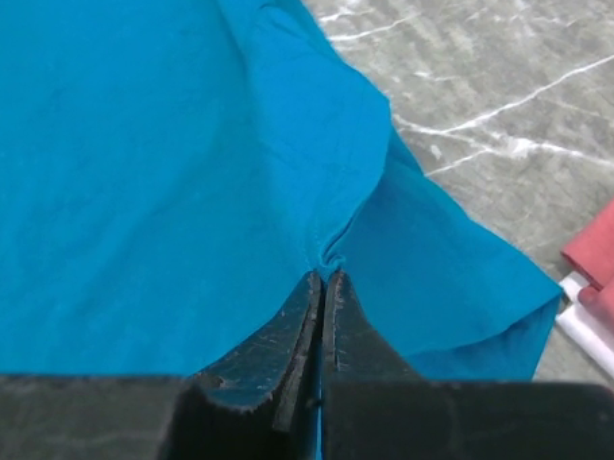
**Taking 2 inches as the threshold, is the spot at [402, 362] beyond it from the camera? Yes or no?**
Yes

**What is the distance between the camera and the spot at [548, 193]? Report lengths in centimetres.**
Looks like 31.8 centimetres.

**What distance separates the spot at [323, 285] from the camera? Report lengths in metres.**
Maybe 0.134 metres.

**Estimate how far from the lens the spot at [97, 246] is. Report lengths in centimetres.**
Approximately 30.9 centimetres.

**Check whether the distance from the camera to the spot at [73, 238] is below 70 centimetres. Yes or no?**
Yes

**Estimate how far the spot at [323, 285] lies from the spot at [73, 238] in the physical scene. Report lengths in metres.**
~0.222 metres

